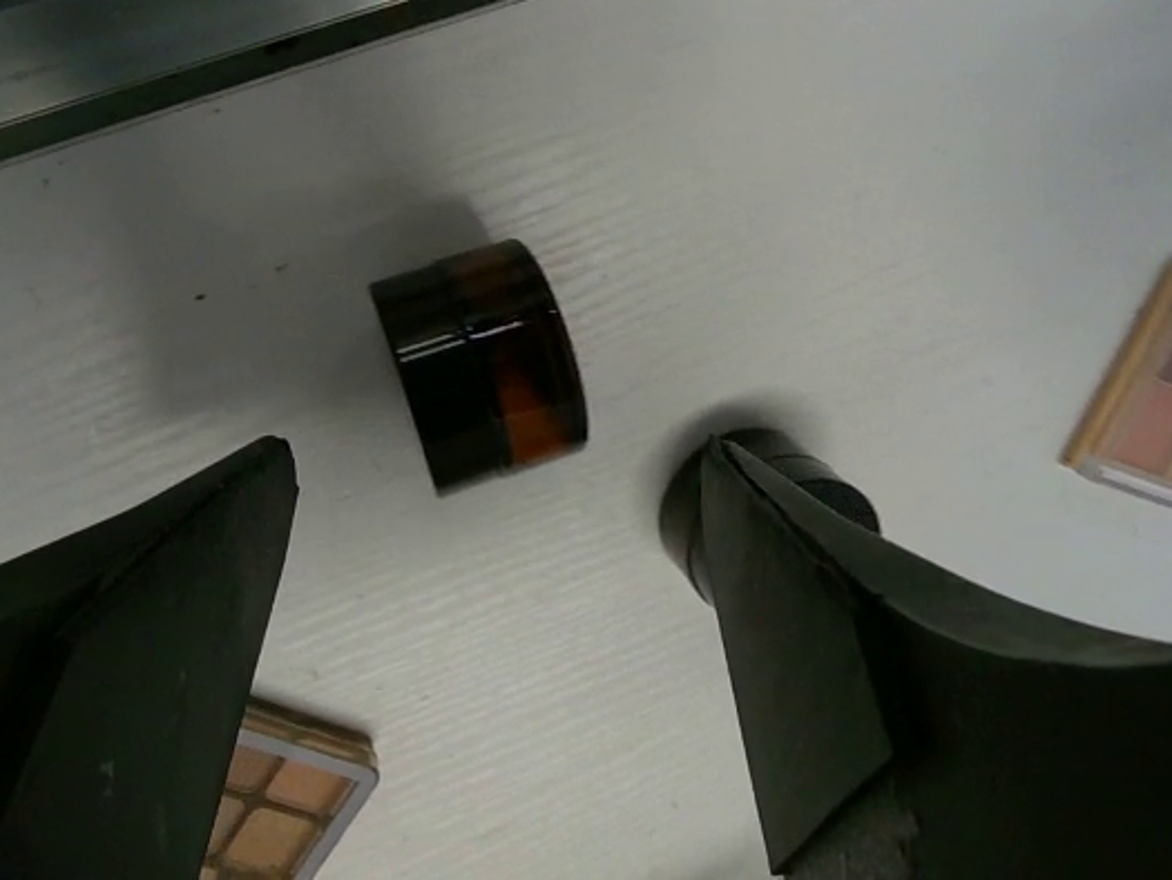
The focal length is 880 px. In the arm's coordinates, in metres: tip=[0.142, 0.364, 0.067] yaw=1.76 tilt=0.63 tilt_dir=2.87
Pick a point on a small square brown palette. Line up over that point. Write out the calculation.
Small square brown palette: at (1159, 434)
Where the gripper would land: (474, 423)
Offset right in the picture ≈ 0.225 m
Offset up in the picture ≈ -0.043 m
Picture right, in the arm's axes = (cos(yaw), sin(yaw)) = (cos(1.76), sin(1.76)) = (-0.188, 0.982)
Picture up, in the arm's axes = (-sin(yaw), cos(yaw)) = (-0.982, -0.188)
Move = offset right · picture right + offset up · picture up = 0.225 · (-0.188, 0.982) + (-0.043) · (-0.982, -0.188) = (0.000, 0.229) m
Goal = tip + move = (0.142, 0.364) + (0.000, 0.229) = (0.142, 0.593) m
Distance to move = √(0.000² + 0.229²) = 0.229 m
Lined up before the move (within 0.02 m)? 0.229 ≥ 0.02, so no
